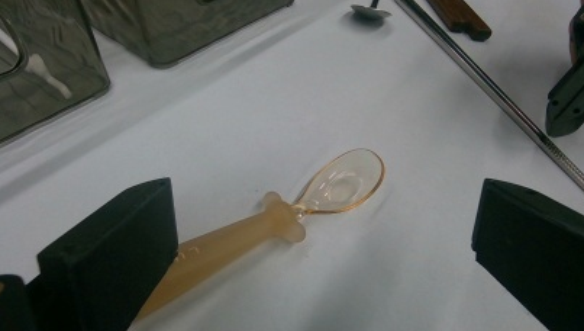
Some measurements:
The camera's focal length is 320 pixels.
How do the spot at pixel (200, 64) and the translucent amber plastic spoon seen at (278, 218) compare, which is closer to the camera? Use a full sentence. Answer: Comparing the spot at pixel (200, 64) and the translucent amber plastic spoon seen at (278, 218), the smaller distance from the camera belongs to the translucent amber plastic spoon seen at (278, 218).
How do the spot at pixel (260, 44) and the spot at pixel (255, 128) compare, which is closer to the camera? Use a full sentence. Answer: Comparing the spot at pixel (260, 44) and the spot at pixel (255, 128), the smaller distance from the camera belongs to the spot at pixel (255, 128).
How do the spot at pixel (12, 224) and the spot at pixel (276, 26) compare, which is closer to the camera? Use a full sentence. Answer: Comparing the spot at pixel (12, 224) and the spot at pixel (276, 26), the smaller distance from the camera belongs to the spot at pixel (12, 224).
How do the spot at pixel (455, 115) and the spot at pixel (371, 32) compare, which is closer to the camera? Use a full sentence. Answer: Comparing the spot at pixel (455, 115) and the spot at pixel (371, 32), the smaller distance from the camera belongs to the spot at pixel (455, 115).
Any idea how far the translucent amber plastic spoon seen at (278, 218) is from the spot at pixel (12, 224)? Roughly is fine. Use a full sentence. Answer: The distance from the translucent amber plastic spoon seen at (278, 218) to the spot at pixel (12, 224) is 11 cm.
